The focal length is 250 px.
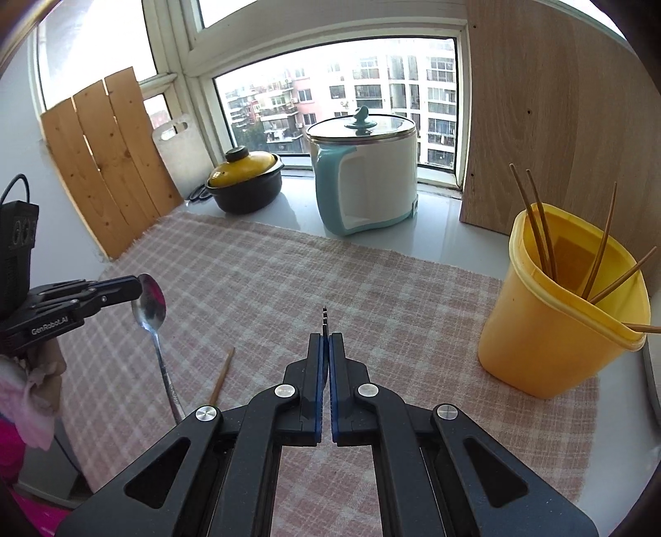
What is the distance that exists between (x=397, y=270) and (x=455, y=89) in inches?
14.61

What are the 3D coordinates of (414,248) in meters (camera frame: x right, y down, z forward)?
(0.127, -0.039, 0.350)

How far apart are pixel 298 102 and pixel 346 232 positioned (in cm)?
39.9

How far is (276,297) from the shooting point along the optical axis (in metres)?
0.32

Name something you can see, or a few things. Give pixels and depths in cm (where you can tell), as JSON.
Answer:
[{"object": "spoon", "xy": [150, 304], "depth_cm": 18.6}, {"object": "checked cloth", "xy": [372, 281], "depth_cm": 31.2}, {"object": "wooden chopstick", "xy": [221, 377], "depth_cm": 25.1}, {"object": "yellow tub", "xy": [558, 306]}]

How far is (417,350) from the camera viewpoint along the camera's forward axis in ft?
0.79

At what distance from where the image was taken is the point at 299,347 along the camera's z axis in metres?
0.27

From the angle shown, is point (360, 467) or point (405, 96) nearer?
point (360, 467)

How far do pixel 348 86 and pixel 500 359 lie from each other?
1.819ft

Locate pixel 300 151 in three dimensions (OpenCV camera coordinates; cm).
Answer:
(-6.7, -32.6, 61.6)

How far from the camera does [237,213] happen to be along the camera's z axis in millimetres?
492

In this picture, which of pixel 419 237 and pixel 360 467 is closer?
pixel 360 467

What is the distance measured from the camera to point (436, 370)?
8.75 inches

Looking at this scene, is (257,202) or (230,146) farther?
(230,146)

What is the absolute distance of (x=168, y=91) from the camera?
484 millimetres

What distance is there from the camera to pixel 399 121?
1.085 ft

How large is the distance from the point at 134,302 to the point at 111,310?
0.30m

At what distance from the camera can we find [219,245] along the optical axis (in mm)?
426
